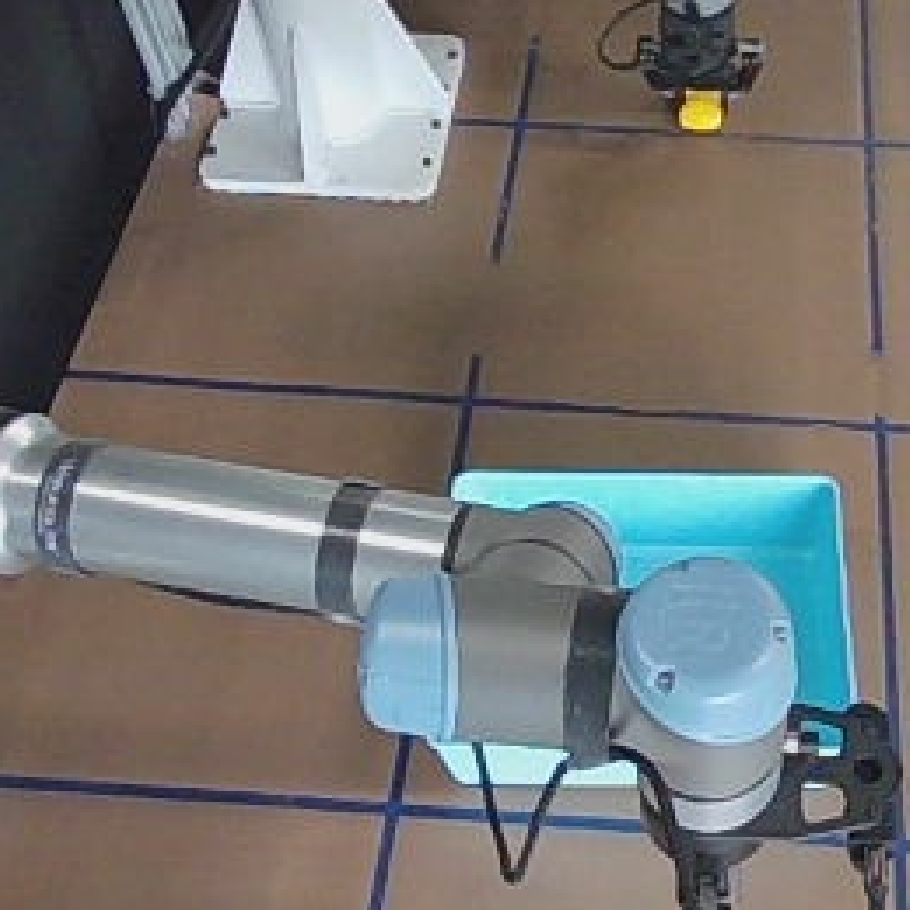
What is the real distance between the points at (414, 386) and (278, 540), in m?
0.572
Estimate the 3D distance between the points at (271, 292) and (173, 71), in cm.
29.6
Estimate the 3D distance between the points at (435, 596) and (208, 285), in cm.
87.8
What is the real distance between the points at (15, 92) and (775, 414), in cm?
83.9
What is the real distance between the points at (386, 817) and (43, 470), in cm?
43.2
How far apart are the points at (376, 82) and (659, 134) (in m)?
0.319
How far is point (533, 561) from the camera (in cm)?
63.2
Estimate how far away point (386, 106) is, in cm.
144.7
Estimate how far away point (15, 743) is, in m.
1.056
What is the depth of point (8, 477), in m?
0.717
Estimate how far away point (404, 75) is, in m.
1.434
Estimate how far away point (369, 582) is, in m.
0.699
